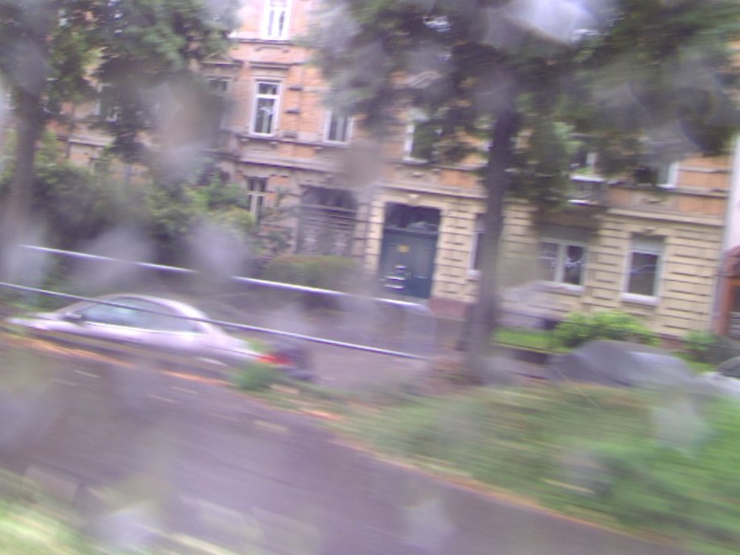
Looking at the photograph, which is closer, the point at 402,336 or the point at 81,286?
the point at 81,286

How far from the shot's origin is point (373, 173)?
95.9ft

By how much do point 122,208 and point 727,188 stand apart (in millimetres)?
18913

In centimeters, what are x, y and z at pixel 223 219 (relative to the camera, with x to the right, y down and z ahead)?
(-485, -184, 2600)

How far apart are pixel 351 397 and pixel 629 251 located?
53.5 ft

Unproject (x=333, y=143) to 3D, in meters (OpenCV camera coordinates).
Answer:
(-1.43, -4.86, 29.82)

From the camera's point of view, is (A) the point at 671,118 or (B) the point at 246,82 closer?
(A) the point at 671,118

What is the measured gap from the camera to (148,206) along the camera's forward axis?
76.3ft

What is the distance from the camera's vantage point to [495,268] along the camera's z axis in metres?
15.4

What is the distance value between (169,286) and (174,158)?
542 cm

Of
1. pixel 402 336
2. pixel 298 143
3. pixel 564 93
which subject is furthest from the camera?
pixel 298 143

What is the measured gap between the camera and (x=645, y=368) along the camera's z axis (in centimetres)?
1460

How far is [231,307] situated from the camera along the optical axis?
23213 millimetres

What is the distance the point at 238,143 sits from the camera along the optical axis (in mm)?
30658

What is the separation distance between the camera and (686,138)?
564 inches

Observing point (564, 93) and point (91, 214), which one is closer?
point (564, 93)

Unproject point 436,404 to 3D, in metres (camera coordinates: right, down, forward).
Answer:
(1.15, 2.17, 14.59)

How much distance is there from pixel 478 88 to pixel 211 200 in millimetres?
11530

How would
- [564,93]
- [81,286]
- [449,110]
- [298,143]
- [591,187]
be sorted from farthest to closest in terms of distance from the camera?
[298,143]
[591,187]
[81,286]
[449,110]
[564,93]

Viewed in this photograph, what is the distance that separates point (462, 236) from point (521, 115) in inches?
405

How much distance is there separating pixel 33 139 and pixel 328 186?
517 inches

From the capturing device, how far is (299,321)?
22.5 meters

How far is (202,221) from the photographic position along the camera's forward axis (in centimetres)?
2405
